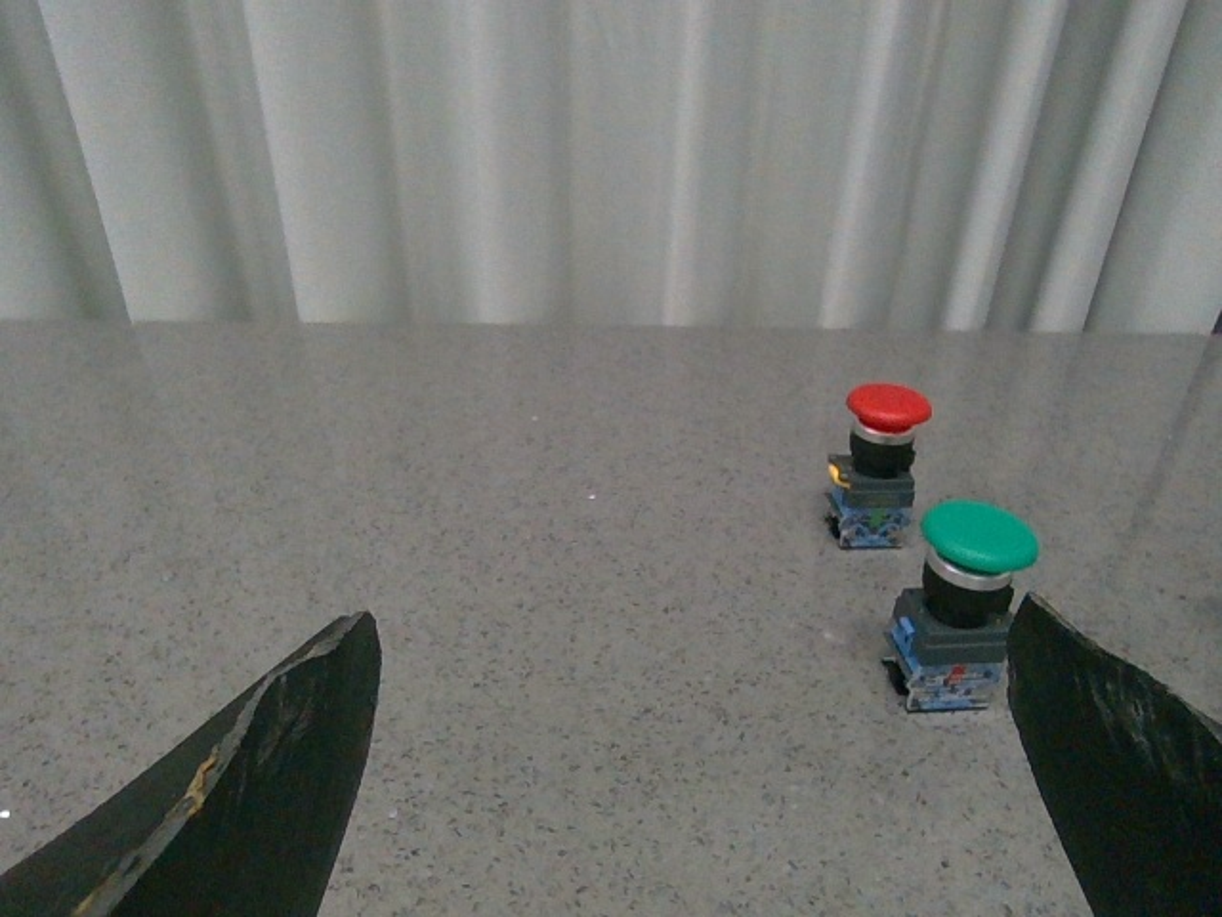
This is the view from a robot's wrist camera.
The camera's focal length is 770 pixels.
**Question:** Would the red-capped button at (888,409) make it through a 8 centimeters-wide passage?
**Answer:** Yep.

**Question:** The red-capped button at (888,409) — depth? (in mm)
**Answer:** About 351 millimeters from the camera.

